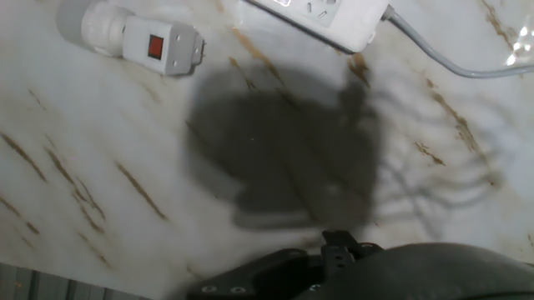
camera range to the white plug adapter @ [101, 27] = 32 centimeters
